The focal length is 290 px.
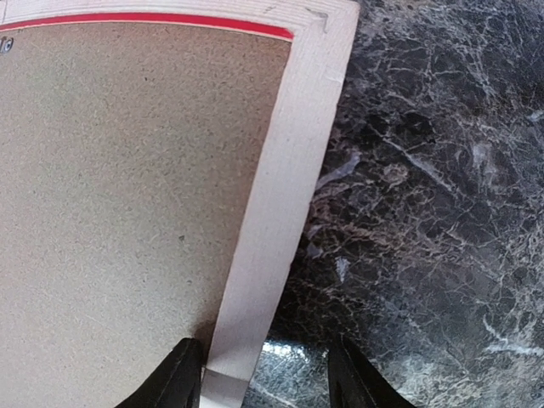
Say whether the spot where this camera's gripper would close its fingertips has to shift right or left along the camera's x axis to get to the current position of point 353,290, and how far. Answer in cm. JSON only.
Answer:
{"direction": "right", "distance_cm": 3.1}

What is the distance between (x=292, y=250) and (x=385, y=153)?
4.4 centimetres

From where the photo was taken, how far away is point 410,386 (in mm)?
99

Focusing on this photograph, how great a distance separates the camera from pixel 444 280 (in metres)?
0.09

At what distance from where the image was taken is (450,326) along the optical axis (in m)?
0.09

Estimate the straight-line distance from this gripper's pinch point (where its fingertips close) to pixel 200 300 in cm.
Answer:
2.9

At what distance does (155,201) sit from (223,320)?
0.05 metres

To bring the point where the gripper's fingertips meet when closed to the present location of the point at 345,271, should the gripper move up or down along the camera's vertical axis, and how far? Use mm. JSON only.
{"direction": "up", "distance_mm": 29}

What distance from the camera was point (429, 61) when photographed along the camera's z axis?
0.08 metres

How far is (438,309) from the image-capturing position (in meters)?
0.09

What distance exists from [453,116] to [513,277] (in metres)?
0.07

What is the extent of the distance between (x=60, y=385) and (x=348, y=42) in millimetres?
203

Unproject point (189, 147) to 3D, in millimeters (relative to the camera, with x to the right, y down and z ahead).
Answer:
(-23, -18, 88)

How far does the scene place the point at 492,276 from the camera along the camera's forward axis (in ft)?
0.29

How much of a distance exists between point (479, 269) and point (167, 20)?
0.474ft

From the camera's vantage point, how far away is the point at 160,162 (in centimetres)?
8.9

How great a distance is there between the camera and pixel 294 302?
10.0 centimetres

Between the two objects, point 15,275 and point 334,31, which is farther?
point 15,275

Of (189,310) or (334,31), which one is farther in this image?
(189,310)

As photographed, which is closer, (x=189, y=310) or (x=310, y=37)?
(x=310, y=37)

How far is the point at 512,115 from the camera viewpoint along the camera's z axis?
0.08 meters

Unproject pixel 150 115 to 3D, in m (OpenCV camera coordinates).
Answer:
(-0.037, -0.029, 0.087)

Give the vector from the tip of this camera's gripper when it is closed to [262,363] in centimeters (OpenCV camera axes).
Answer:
(-0.1, 1.2, 1.2)

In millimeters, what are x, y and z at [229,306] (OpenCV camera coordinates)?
(-12, 34, 93)

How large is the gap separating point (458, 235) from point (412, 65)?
0.06 meters
